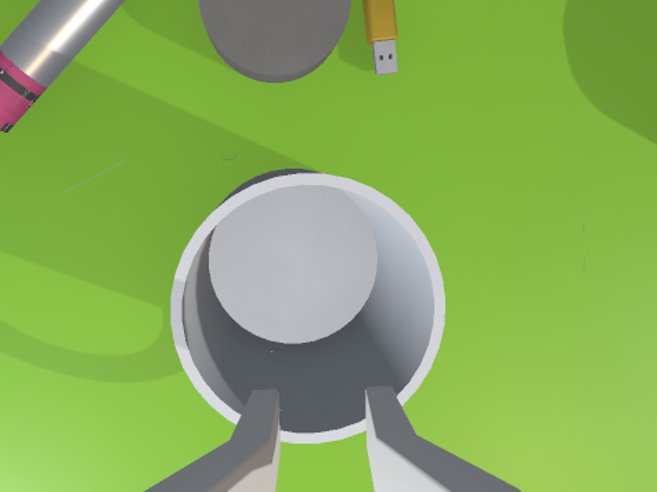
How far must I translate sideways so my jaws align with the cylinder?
1.6 cm to the left
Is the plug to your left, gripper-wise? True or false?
False
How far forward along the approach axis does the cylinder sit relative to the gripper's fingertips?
10.0 cm
